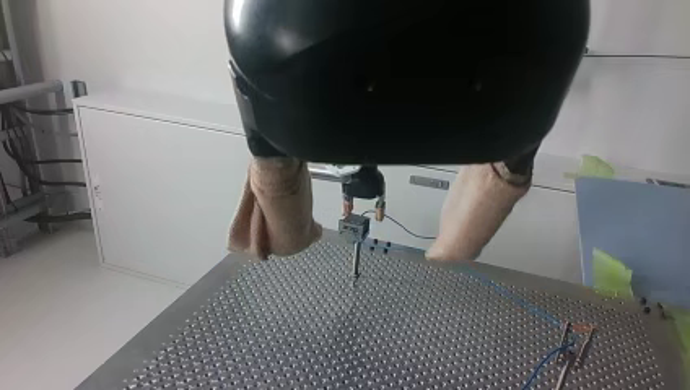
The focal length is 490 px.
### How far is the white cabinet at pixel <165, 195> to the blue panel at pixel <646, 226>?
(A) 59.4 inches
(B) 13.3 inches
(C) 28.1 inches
A

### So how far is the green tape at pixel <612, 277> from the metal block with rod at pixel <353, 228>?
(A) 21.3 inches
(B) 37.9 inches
A

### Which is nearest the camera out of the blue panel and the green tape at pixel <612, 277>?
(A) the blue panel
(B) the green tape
B

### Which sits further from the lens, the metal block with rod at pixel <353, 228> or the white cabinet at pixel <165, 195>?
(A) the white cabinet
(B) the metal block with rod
A

